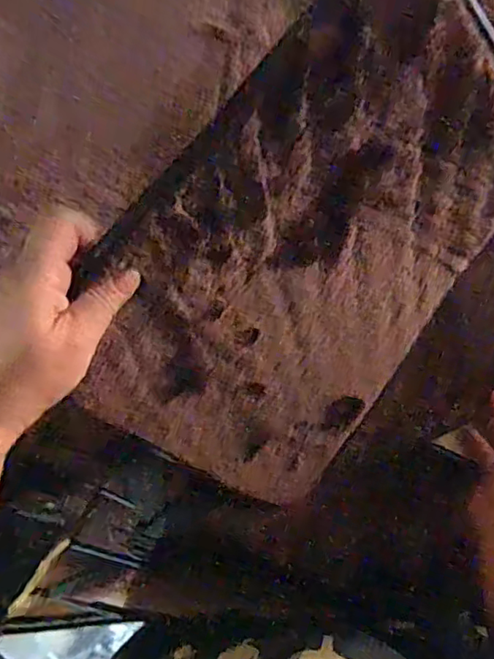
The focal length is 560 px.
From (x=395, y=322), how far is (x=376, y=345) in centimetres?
2.1

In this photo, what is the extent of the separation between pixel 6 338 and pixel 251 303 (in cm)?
14.0

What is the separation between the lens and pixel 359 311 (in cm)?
38.5

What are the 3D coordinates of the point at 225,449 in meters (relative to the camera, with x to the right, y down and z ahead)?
(-0.015, 0.087, 0.408)

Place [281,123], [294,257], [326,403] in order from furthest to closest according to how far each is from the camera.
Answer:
1. [326,403]
2. [294,257]
3. [281,123]

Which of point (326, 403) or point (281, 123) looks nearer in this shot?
point (281, 123)

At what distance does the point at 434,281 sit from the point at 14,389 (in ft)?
0.89

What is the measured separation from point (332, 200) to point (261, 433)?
169 mm

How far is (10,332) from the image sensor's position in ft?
1.03

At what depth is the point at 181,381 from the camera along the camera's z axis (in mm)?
388

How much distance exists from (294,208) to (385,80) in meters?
0.08

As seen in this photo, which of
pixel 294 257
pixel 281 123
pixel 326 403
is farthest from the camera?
pixel 326 403

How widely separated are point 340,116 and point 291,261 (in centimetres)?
8.8

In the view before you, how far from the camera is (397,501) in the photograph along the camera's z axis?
42.4cm

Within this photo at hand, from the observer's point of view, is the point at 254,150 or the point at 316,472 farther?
the point at 316,472

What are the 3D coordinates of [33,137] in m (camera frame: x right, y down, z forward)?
(-0.141, -0.128, 0.432)

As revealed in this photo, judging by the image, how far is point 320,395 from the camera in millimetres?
404

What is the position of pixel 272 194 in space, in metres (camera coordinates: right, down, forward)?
(0.017, -0.076, 0.338)

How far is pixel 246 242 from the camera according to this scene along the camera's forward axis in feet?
1.15

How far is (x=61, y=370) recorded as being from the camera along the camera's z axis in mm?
325

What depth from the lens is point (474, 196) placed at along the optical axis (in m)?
0.36

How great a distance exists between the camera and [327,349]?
1.291ft

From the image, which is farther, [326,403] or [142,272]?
[326,403]
